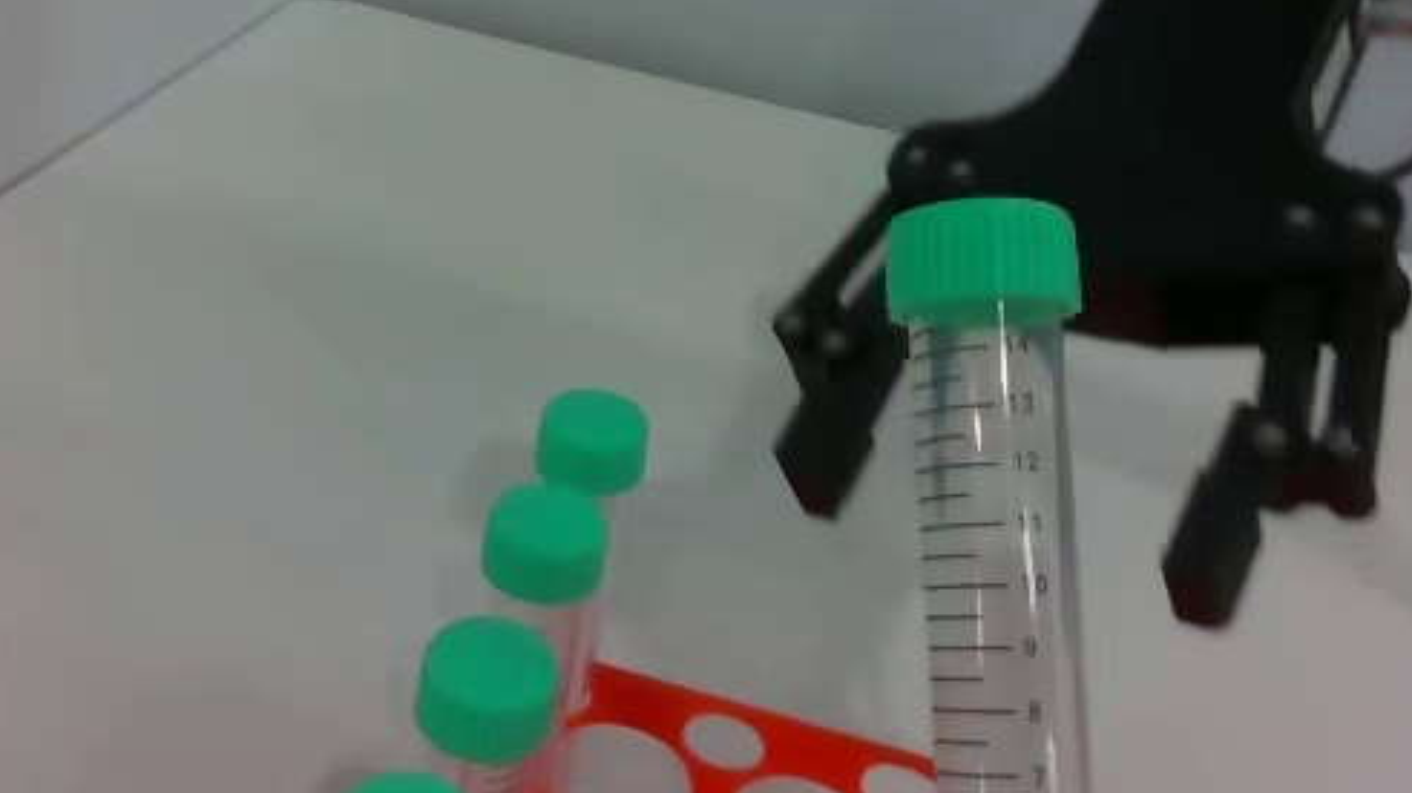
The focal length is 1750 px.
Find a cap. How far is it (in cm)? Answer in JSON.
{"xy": [490, 668], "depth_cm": 26.3}
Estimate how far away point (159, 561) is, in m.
0.456
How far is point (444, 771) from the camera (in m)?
0.268
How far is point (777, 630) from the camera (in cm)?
47.6
